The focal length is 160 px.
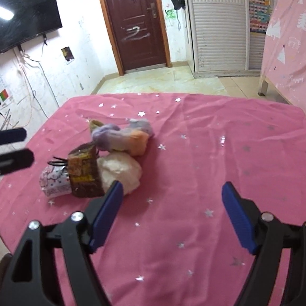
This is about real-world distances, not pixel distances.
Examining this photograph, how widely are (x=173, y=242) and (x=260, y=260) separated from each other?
0.336 ft

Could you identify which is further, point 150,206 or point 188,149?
point 188,149

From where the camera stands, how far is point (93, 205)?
0.291 ft

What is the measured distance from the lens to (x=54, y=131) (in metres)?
0.319

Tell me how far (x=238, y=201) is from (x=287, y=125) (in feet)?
0.673

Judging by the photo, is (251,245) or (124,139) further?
(124,139)

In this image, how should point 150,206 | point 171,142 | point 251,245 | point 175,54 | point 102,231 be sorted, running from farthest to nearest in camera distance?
point 175,54, point 171,142, point 150,206, point 102,231, point 251,245

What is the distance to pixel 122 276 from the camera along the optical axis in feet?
0.391

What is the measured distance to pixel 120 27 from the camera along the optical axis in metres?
2.011

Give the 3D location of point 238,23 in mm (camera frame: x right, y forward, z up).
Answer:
(990, 1309, 1576)

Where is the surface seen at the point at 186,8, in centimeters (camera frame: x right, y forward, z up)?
(32.8, 129.2, 165.5)

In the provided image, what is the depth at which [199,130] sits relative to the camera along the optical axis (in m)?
0.226

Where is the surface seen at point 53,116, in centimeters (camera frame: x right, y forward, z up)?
(-27.4, 37.7, 9.3)

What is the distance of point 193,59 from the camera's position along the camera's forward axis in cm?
179.3

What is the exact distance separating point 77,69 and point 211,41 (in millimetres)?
1767

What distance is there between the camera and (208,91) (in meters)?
1.701

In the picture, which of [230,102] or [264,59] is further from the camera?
[264,59]

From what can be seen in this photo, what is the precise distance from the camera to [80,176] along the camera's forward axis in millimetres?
164

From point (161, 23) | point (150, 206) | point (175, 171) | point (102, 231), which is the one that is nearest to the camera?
point (102, 231)

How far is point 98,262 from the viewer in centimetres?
13.1

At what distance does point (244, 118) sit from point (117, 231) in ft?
0.767

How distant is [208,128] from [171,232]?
15.2 centimetres

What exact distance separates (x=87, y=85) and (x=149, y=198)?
7.781 feet
